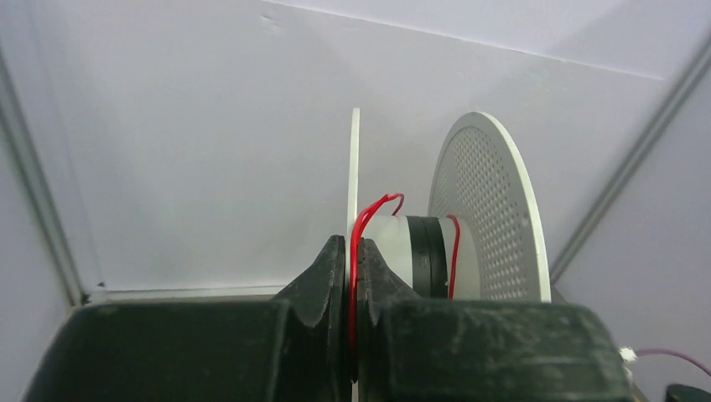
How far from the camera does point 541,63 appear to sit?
2.214ft

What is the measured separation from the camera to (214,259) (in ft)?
2.537

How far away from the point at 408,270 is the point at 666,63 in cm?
88.3

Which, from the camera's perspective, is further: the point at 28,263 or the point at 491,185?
the point at 28,263

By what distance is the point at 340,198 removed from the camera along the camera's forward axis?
0.752m

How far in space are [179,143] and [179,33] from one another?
0.179 metres

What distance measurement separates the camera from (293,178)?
2.309 feet

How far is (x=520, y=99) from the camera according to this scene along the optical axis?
27.94 inches

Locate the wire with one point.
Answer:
[362, 223]

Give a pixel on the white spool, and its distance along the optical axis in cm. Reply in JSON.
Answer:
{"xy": [494, 218], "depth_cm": 15.3}

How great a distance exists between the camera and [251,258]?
79.3 cm

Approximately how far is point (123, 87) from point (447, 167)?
0.552 m

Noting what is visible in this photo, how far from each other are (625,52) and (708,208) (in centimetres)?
35.2

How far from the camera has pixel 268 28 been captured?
1.794 ft

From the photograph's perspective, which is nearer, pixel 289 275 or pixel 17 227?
pixel 17 227

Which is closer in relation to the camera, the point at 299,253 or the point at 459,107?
the point at 459,107

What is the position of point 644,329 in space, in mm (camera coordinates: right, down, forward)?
(654, 286, 810)

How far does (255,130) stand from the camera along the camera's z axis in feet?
2.075

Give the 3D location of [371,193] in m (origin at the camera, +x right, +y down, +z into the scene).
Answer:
(0.035, -0.022, 0.763)
